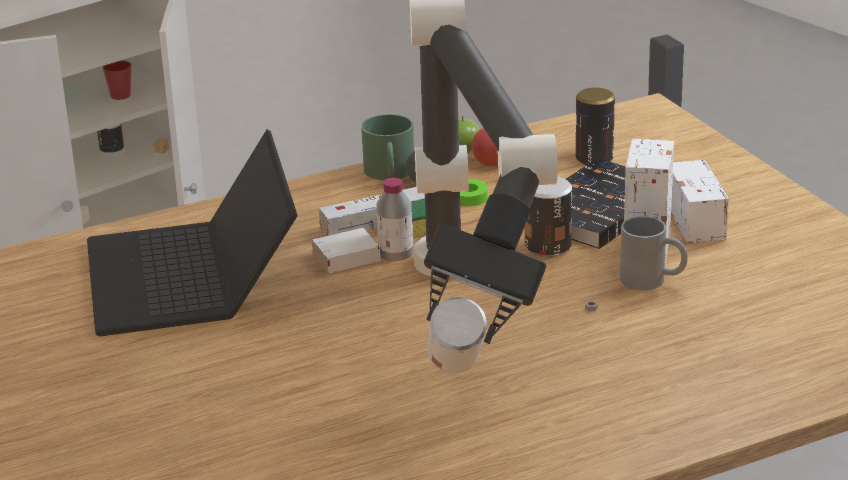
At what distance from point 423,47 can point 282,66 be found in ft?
10.867

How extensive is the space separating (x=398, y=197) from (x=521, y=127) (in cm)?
33.7

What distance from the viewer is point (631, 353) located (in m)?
2.513

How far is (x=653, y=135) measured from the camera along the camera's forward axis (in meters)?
3.147

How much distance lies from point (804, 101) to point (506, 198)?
3.234m

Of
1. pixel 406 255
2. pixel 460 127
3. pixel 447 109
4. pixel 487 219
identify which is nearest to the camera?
pixel 487 219

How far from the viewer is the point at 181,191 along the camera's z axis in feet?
13.469

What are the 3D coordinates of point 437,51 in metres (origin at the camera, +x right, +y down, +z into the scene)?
(0.019, -0.270, 2.523)

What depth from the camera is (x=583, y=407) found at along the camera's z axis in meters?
2.397

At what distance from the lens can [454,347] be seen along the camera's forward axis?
2304mm

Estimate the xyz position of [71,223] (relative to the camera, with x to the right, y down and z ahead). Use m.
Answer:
(-0.824, -0.039, 4.121)

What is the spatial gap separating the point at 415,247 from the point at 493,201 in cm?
34.6

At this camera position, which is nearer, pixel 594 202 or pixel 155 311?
pixel 155 311

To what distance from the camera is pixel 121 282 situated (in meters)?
2.715

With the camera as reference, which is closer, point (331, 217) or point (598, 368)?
point (598, 368)

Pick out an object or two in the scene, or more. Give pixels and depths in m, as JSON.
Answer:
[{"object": "laptop", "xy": [193, 256], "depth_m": 2.779}]

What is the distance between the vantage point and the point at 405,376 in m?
2.478

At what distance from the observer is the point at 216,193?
5.014 metres
